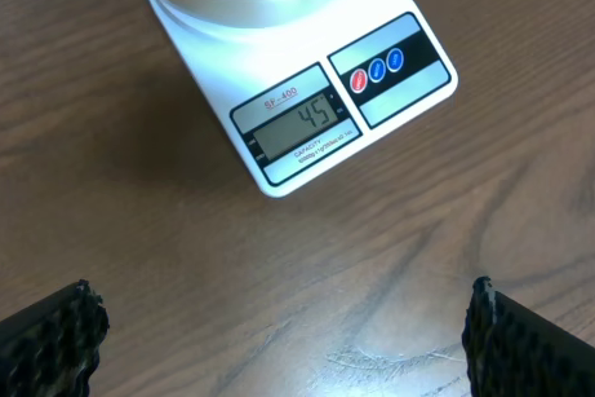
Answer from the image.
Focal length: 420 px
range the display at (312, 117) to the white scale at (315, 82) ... 2cm
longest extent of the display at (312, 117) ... 5cm
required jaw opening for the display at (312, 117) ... 2cm
